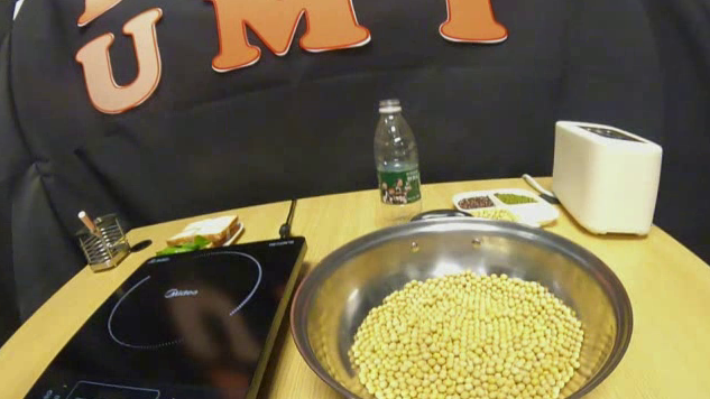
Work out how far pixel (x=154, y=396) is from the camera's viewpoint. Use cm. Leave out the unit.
18.6

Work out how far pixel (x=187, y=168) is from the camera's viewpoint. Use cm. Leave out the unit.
78.7

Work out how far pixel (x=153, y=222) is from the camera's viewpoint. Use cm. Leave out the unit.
82.4

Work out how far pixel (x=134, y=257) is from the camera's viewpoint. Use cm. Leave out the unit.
58.2

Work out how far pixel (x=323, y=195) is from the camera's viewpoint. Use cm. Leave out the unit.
75.6

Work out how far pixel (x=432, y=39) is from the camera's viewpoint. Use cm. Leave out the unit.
69.2

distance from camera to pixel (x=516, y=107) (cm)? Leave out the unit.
72.8

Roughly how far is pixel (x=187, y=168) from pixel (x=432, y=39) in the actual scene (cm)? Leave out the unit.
63.2

